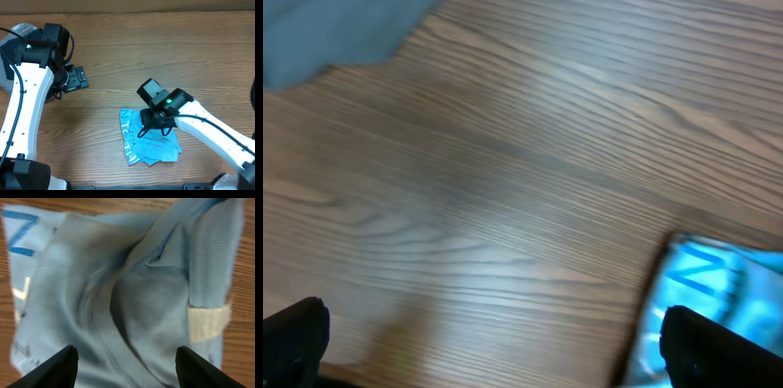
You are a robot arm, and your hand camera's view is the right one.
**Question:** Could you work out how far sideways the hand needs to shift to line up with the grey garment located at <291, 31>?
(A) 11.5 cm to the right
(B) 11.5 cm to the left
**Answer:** B

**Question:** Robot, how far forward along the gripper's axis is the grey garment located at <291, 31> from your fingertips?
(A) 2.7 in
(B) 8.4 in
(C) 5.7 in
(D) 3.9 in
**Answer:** C

